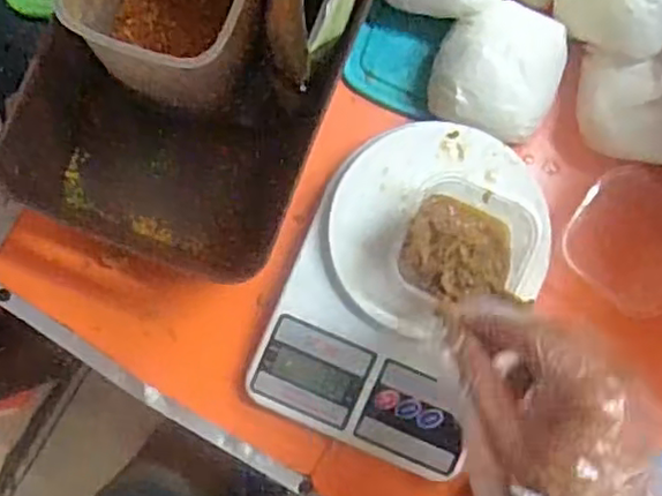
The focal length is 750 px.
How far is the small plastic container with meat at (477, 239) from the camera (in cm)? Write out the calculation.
Edge pixels: (410, 217), (521, 270)
Actual span ~ 7.6 cm
Span in the image = sqrt((521 - 410)**2 + (270 - 217)**2) = 123 px
Depth = focal length * actual span / span in the image = 750 * 7.6 / 123 = 46.3 cm
